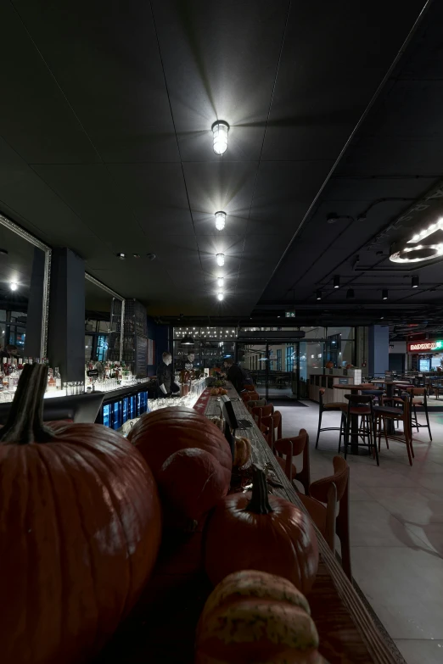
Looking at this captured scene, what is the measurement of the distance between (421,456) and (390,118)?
16.9 feet

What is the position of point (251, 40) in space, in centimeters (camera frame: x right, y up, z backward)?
(19, 184, -193)

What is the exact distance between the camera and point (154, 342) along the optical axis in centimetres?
1355

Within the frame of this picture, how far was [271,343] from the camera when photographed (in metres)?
15.3

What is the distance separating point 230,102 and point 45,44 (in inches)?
49.8

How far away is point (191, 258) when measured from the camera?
5828 mm

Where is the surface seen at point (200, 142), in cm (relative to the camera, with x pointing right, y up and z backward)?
(-19, 173, -281)

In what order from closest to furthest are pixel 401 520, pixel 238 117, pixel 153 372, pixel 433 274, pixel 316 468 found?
pixel 238 117 < pixel 401 520 < pixel 316 468 < pixel 433 274 < pixel 153 372

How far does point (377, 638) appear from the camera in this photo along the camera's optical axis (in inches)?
15.1

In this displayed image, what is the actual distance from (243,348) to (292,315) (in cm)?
541

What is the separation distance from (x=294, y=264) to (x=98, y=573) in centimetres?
808

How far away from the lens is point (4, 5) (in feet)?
5.71

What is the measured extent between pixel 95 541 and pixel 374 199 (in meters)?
5.60

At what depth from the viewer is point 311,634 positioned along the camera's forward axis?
26 centimetres

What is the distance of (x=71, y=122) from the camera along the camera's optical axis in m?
2.55

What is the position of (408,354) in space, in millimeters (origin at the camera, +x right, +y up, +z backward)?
(15643, -1845, -25688)

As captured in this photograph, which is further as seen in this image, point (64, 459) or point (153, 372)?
point (153, 372)

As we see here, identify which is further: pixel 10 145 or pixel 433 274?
pixel 433 274

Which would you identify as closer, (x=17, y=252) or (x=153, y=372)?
(x=17, y=252)

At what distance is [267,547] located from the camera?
420 millimetres

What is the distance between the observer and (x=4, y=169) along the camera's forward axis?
317 centimetres

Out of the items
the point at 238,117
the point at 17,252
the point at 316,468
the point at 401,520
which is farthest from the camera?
the point at 17,252

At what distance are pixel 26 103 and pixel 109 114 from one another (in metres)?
0.61
